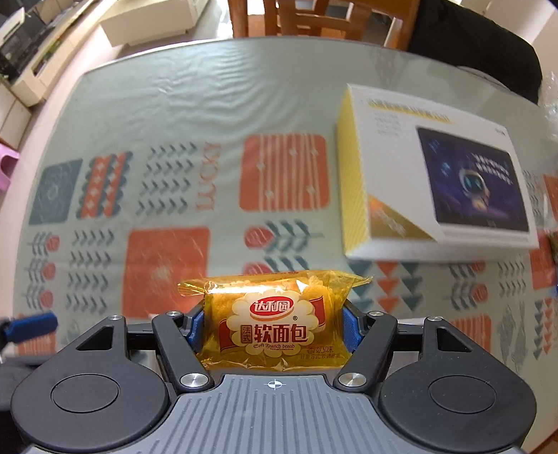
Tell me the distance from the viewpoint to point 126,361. Maybe 5.7 cm.
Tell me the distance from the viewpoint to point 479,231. Maybe 20.8 cm.
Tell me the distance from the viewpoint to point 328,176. Maybe 29.8 cm.
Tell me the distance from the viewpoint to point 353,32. Maybe 47.7 cm.
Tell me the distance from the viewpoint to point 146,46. Maybe 144.8 cm.
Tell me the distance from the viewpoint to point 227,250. Maybe 27.1 cm.
